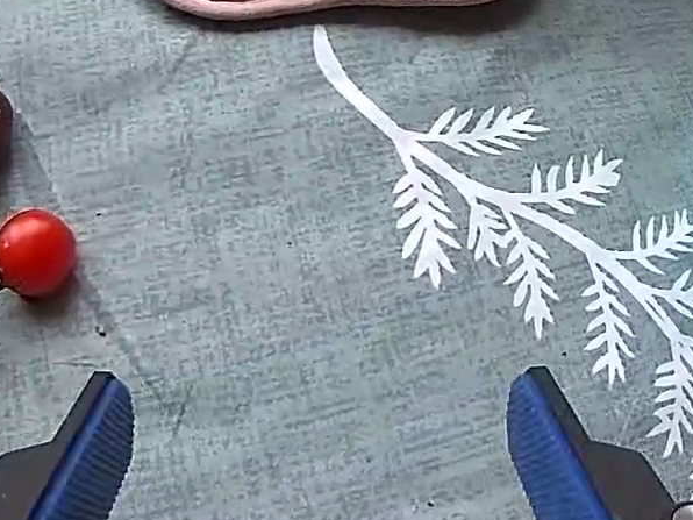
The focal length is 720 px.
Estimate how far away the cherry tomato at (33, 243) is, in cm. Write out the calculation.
Real span: about 2.8 cm
Endpoints: (33, 208), (33, 297)
Span in the image = 297 - 208 = 89 px
Depth = focal length * real span / span in the image = 720 * 2.8 / 89 = 22.7 cm
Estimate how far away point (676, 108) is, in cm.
28.3
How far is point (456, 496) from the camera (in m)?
0.211
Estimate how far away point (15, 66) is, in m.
0.255
